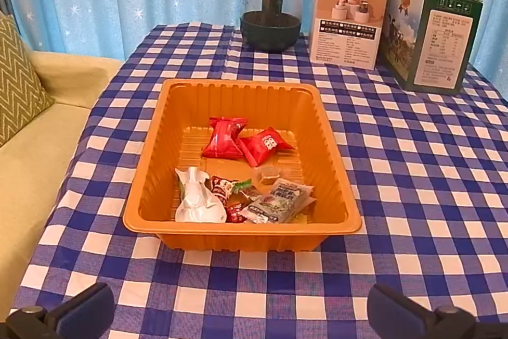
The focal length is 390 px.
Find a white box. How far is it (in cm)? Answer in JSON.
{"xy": [348, 16], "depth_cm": 66.6}
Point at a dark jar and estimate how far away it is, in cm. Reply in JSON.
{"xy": [271, 11], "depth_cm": 71.8}
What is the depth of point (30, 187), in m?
0.929
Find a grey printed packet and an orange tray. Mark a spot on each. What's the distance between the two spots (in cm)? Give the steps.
Grey printed packet: at (278, 201), depth ≈ 40.2 cm
Orange tray: at (169, 134), depth ≈ 47.5 cm
Gap across the image ≈ 15.2 cm
Depth gap = 47.5 − 40.2 = 7.3 cm
Total distance = √(gap across the image² + depth gap²) = √(15.2² + 7.3²) = 16.9 cm
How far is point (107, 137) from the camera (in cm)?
52.3
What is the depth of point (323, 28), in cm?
69.2
